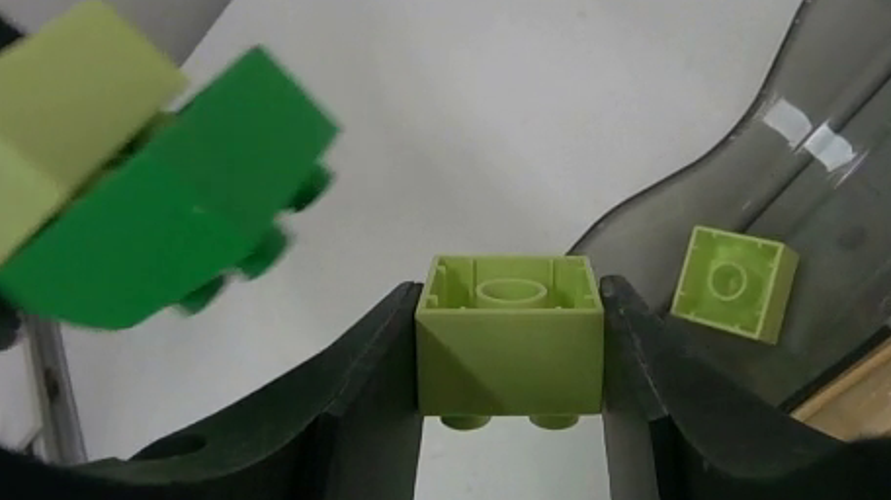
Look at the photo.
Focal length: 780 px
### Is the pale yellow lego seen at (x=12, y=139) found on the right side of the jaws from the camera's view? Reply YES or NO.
NO

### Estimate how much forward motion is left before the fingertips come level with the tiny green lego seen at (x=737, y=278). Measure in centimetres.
6.0 cm

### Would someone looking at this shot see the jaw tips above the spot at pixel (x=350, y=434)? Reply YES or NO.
YES

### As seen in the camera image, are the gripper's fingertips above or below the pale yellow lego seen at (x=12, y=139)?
Below

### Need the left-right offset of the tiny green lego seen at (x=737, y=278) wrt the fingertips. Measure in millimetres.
Right by 69 mm

